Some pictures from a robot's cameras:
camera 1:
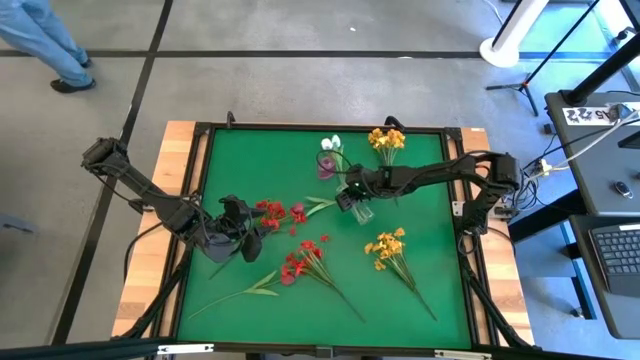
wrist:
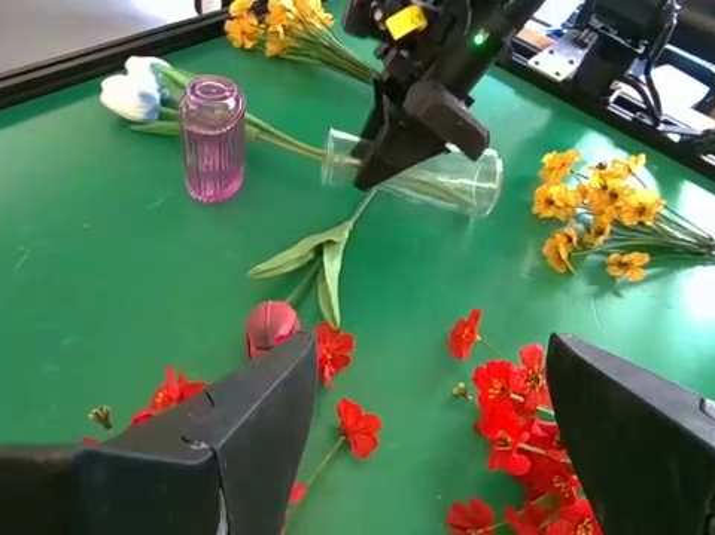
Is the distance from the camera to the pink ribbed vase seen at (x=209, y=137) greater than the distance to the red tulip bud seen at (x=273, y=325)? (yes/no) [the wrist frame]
yes
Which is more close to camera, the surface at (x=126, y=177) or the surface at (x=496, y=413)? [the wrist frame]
Looks like the surface at (x=496, y=413).
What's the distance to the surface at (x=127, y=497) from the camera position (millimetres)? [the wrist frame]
That's 41 mm.
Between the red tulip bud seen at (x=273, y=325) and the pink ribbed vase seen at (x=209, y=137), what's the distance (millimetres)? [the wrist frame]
That's roughly 147 mm.
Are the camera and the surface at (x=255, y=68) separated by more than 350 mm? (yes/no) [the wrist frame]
yes
